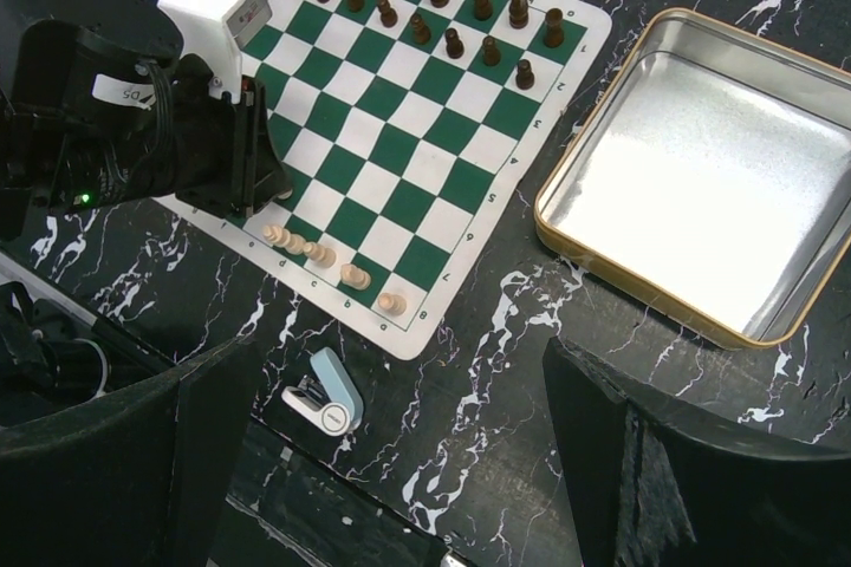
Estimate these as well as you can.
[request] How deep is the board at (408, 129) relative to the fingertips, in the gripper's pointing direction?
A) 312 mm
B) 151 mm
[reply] A
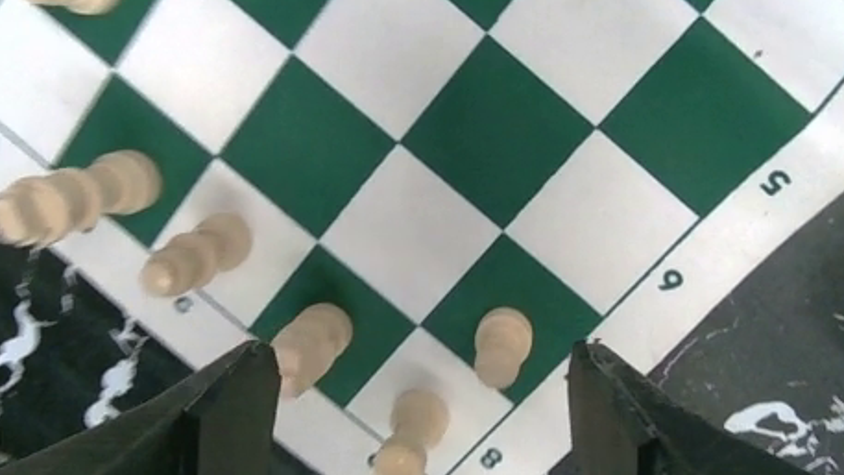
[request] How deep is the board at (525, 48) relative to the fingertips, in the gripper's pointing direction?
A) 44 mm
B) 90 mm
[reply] B
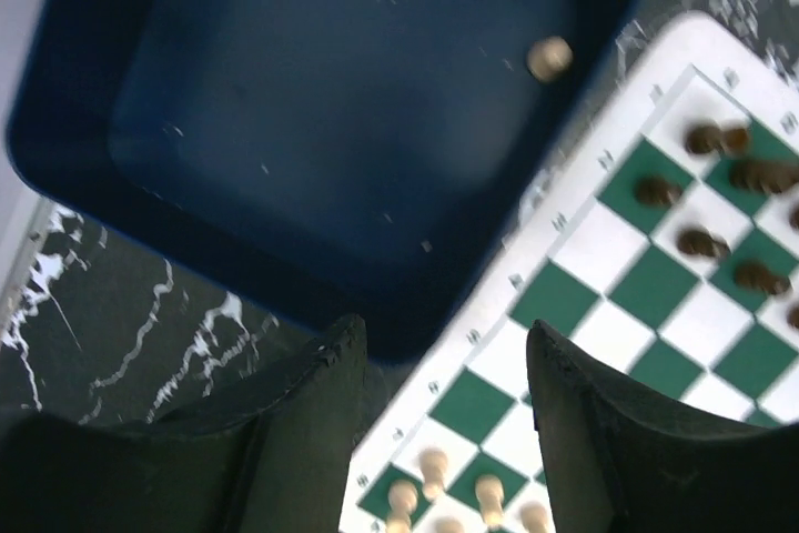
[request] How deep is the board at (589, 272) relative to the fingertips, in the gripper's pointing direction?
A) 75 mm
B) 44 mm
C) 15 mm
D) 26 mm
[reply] A
